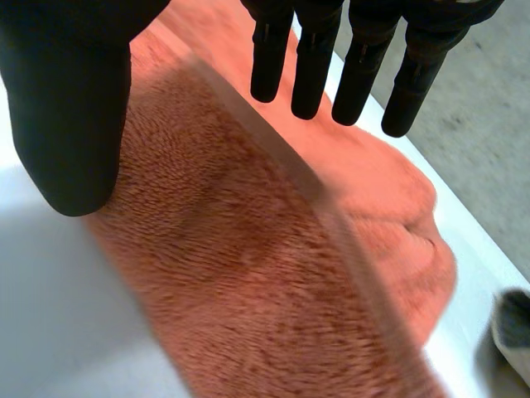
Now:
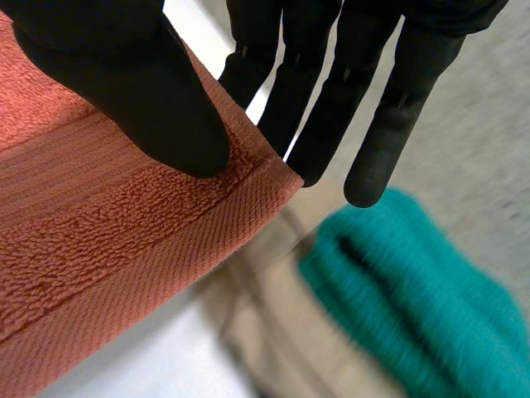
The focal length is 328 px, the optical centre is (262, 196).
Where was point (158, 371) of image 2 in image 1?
out of view
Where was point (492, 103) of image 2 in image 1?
out of view
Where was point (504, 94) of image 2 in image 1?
out of view
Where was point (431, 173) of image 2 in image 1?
out of view
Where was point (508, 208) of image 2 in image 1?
out of view
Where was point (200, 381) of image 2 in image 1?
out of view
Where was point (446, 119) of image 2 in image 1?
out of view
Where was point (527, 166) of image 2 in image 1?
out of view
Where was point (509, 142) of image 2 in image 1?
out of view
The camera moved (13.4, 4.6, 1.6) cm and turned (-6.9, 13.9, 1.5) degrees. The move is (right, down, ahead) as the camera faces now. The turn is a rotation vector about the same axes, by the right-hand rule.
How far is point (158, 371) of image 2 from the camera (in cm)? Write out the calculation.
In image 1: out of view, so can't triangulate
Depth by eye ≈ 18.2 cm
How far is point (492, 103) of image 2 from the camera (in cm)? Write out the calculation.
In image 1: out of view, so can't triangulate
Depth by eye ≈ 48.7 cm
